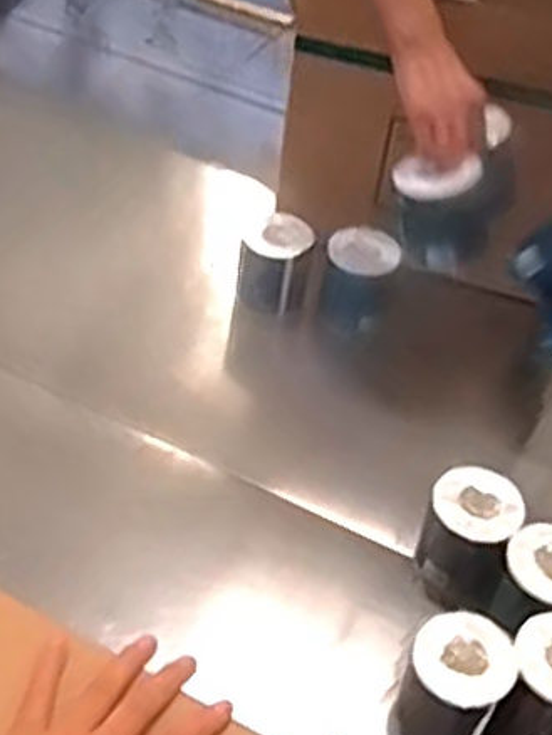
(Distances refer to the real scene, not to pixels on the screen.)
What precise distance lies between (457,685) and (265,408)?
50.0 centimetres

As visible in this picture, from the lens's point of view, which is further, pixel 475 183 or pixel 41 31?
pixel 41 31

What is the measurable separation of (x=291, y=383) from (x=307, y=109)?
21.05 inches

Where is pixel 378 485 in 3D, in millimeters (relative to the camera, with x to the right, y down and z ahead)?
(133, 155, 1404)

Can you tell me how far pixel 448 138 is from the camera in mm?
1164

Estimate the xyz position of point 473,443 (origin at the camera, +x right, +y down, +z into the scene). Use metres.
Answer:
(0.266, 0.104, 1.463)

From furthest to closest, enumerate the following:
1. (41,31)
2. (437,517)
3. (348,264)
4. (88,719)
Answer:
(41,31)
(348,264)
(437,517)
(88,719)

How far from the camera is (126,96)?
1826mm

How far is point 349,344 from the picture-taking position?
53.83 inches

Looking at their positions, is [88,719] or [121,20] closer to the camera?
[88,719]

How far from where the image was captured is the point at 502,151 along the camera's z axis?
1219 mm

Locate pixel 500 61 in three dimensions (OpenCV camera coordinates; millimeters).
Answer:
(253, -346, 1247)

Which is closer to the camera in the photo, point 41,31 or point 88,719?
point 88,719

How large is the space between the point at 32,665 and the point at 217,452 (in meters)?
0.78

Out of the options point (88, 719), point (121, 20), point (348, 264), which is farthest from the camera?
point (121, 20)

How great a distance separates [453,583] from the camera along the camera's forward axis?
113.6 cm

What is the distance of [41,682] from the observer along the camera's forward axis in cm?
58.1

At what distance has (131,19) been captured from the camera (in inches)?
69.03

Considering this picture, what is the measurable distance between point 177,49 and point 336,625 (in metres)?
1.01

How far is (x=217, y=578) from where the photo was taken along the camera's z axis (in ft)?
3.97

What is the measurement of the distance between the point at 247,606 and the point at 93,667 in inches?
23.85

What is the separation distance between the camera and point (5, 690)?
0.58 meters

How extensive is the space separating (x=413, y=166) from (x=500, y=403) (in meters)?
0.41
